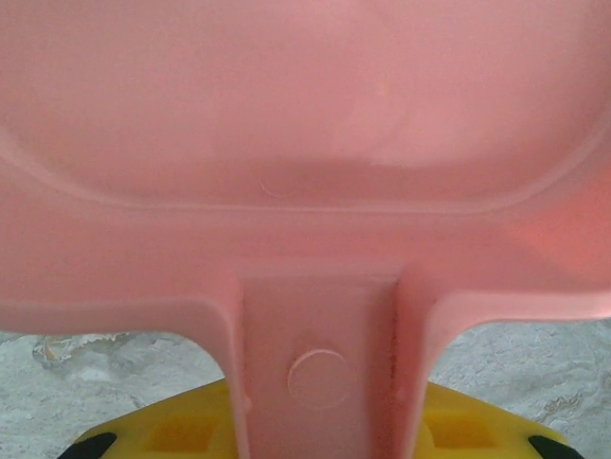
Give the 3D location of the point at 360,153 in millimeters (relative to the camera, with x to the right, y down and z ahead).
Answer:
(11, -15, 80)

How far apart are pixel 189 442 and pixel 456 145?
7.3cm

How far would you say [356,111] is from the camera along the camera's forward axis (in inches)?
3.10

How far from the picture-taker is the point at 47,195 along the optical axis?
0.249 feet

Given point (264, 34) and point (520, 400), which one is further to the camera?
point (520, 400)

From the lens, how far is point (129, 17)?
2.89 inches

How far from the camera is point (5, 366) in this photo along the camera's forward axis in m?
0.25

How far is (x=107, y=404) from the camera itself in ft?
0.86

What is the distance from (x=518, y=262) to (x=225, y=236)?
47mm

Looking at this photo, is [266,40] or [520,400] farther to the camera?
[520,400]

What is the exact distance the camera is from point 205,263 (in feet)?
0.20

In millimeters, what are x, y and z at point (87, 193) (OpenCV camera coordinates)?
(-42, -7, 80)

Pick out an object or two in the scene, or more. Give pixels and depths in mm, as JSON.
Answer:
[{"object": "pink dustpan", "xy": [320, 109], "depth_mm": 78}]

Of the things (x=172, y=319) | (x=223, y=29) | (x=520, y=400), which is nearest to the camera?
(x=172, y=319)

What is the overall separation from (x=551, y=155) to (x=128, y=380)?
0.896 ft

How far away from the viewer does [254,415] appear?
0.196 ft

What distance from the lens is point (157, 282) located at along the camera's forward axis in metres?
0.06
